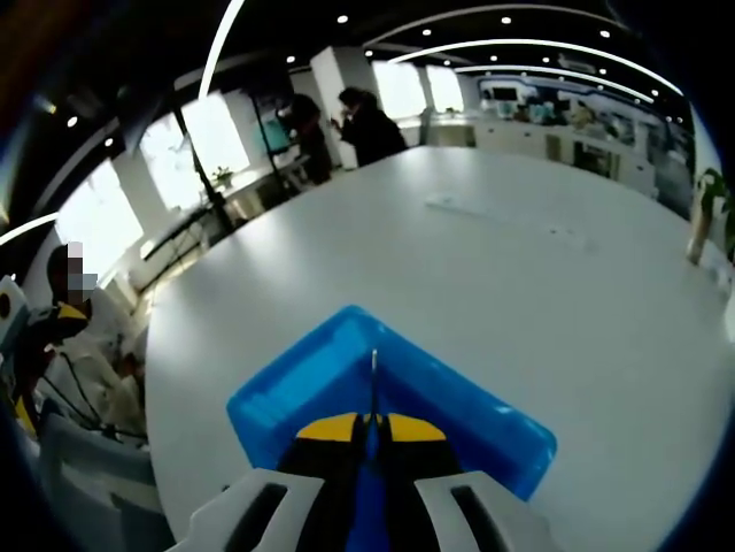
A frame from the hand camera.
Tell me how far into the scene the spot at pixel column 216, row 273 sits, measured from the camera. No need to be exact. 44 centimeters
Find the depth of the spot at pixel column 401, row 94. No need to be exact. 356 centimeters
How far does the camera sit from the spot at pixel column 253, row 165? No need to be exact. 323 centimeters
Distance of the spot at pixel column 472, row 362 from the lens? No need to be exact. 18 centimeters
Tell me the distance from the viewpoint to the spot at pixel column 387, row 293. No need to be exact. 27 centimeters
Looking at this photo, what's the depth of the spot at pixel column 442, row 428? No need to be exact. 14 centimeters
